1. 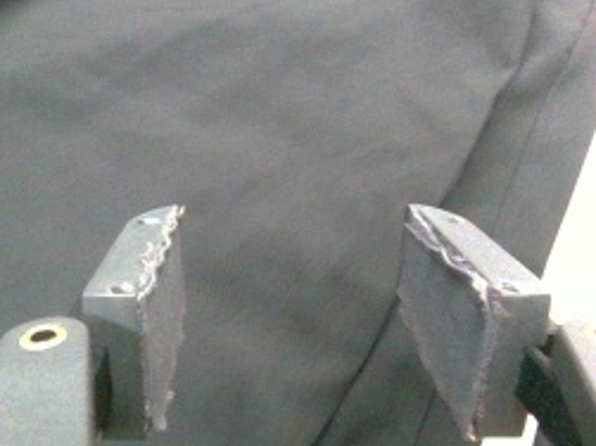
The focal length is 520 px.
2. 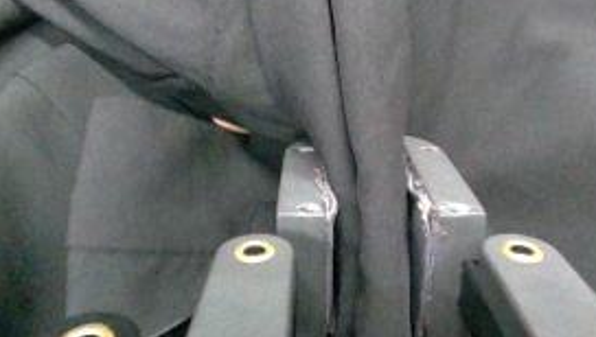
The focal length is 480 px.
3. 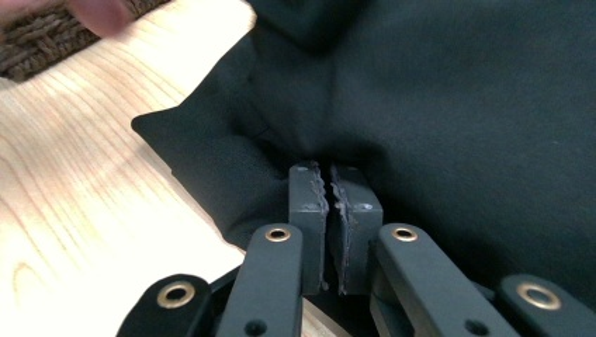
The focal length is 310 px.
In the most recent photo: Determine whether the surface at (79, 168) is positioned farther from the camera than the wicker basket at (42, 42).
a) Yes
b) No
b

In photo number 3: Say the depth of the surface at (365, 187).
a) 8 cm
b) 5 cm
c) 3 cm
a

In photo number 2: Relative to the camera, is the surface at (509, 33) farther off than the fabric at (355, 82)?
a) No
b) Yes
b

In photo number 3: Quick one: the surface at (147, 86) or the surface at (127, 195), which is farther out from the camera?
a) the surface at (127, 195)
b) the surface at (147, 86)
b

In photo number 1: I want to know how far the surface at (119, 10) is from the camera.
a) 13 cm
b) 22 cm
b

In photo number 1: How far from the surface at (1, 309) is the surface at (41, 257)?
2 cm

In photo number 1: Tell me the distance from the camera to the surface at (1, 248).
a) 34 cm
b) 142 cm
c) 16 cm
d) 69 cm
c

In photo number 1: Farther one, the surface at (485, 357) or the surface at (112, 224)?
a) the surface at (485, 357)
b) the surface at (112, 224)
b

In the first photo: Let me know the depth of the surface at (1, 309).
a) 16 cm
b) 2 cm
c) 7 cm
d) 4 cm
a

